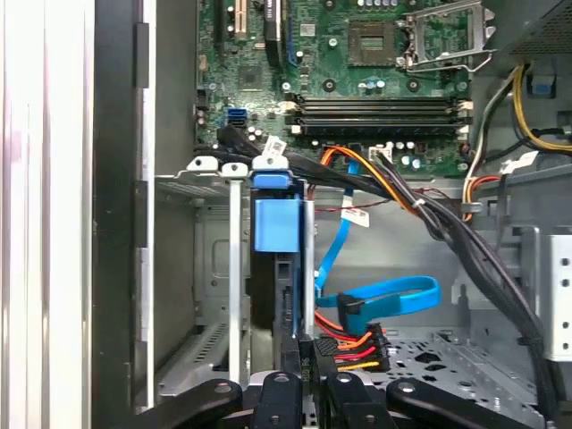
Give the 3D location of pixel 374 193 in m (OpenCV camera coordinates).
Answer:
(0.068, -0.019, 0.266)

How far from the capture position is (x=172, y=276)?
258mm

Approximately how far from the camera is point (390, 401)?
4.24 inches

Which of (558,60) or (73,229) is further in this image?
(558,60)

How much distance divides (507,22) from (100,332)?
344 mm

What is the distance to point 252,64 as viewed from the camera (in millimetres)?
319

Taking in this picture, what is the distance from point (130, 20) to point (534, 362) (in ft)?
0.895

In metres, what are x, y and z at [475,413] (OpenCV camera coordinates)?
(0.053, 0.054, 0.097)

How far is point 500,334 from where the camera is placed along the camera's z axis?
0.271 meters

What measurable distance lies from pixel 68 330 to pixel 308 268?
0.380 feet

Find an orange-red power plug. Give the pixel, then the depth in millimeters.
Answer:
[353,343], 177 millimeters

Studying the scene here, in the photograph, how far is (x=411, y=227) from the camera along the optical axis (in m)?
0.332

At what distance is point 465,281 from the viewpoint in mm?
269

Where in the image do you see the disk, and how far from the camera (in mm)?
(270, 286), 181 mm

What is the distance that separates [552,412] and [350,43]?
299 mm

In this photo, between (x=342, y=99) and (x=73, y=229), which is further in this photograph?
(x=342, y=99)

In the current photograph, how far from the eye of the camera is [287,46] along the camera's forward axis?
30.6 centimetres

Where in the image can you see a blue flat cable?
(384, 299)

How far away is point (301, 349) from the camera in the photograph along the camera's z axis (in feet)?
0.517

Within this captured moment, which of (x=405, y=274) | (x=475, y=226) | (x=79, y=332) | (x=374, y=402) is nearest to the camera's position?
(x=374, y=402)
